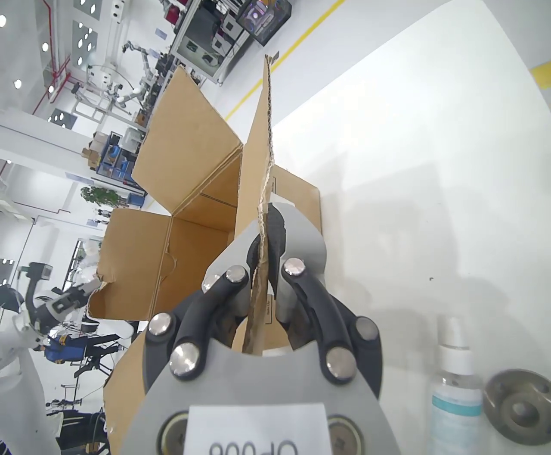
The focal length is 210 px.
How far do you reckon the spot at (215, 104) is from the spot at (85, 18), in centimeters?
Approximately 505.7 centimeters.

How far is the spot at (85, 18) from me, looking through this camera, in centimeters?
Approximately 456.5 centimeters.

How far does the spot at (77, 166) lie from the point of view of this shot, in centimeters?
Approximately 505.5 centimeters.

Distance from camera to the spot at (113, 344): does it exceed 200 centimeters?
Yep.

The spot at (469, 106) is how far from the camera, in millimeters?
Approximately 210 millimeters.

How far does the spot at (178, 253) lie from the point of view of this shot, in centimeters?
Approximately 42.5 centimeters.

